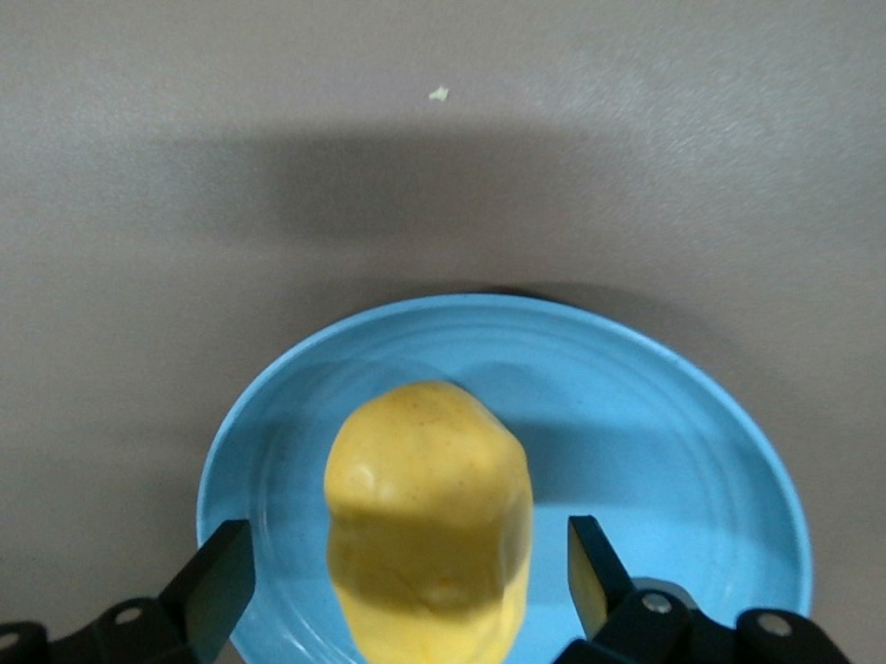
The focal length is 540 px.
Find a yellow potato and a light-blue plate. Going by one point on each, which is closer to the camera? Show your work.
Yellow potato: at (425, 483), depth ≈ 14.1 cm
Light-blue plate: at (638, 443), depth ≈ 17.2 cm
Depths: 14.1 < 17.2
Answer: yellow potato
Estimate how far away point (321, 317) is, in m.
0.183
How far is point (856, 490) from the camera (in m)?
0.174
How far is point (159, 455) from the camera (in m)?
0.211
